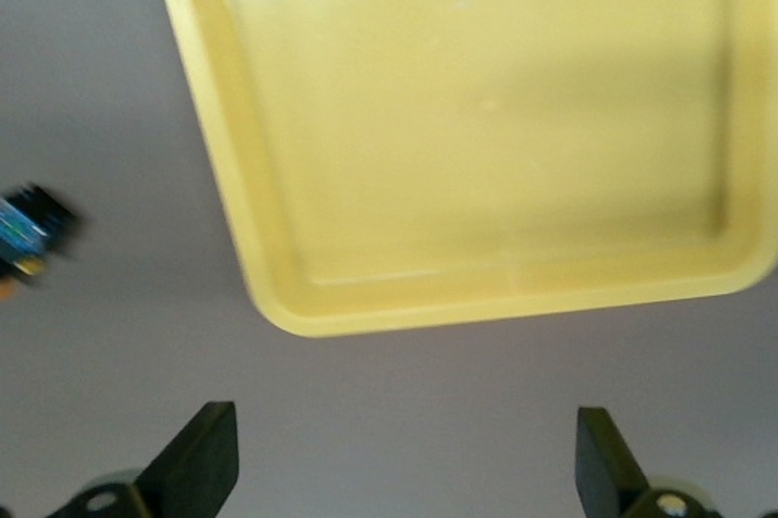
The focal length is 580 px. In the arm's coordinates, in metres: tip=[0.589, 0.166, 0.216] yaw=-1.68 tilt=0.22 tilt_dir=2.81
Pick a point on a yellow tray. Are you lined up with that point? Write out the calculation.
Yellow tray: at (492, 73)
Spot straight below the gripper: (446, 190)
Offset right in the image ~ 0.028 m
Offset up in the image ~ 0.074 m
Image right, in the arm's axes = (cos(yaw), sin(yaw)) = (cos(-1.68), sin(-1.68)) = (-0.109, -0.994)
Image up, in the arm's axes = (-sin(yaw), cos(yaw)) = (0.994, -0.109)
Move = offset right * image right + offset up * image up = 0.028 * (-0.109, -0.994) + 0.074 * (0.994, -0.109) = (0.071, -0.036) m
Goal = tip + move = (0.589, 0.166) + (0.071, -0.036) = (0.660, 0.130) m
Distance to move = sqrt(0.071**2 + (-0.036)**2) = 0.080 m
Lined up (within 0.02 m)? 0.080 >= 0.02, so no
